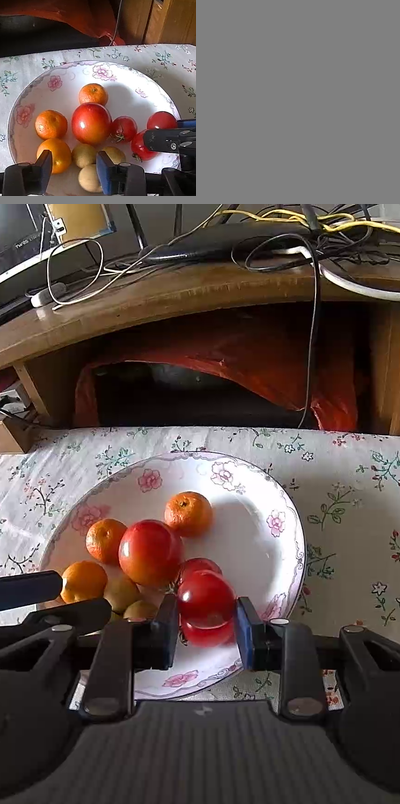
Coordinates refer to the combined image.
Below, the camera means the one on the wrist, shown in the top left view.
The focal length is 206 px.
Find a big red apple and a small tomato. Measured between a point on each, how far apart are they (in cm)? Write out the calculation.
Big red apple: at (91, 123), depth ≈ 19.3 cm
Small tomato: at (123, 125), depth ≈ 20.5 cm
Difference in the image plane ≈ 3.4 cm
Depth difference = 20.5 − 19.3 = 1.2 cm
Distance = √(difference in the image plane² + depth difference²) = √(3.4² + 1.2²) = 3.6 cm
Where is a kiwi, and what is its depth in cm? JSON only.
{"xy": [89, 179], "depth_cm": 16.9}
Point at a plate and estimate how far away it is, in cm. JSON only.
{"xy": [32, 98], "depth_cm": 23.1}
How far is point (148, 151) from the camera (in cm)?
18.4
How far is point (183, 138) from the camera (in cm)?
11.9
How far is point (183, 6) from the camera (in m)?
0.284
